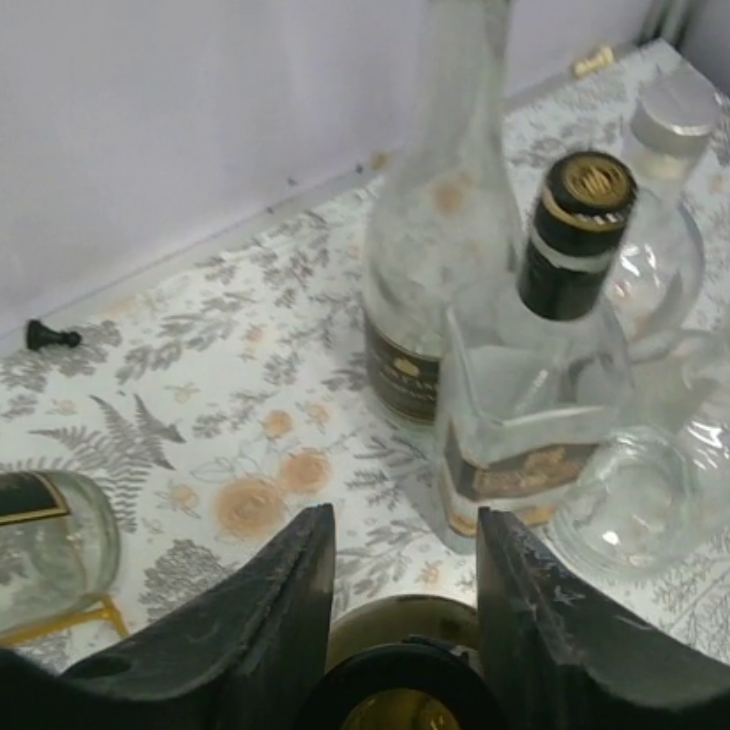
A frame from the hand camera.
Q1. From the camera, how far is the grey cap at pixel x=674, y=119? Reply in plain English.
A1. It's 29.3 cm away.

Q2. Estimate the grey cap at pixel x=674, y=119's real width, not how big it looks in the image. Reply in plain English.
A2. Close to 3.2 cm.

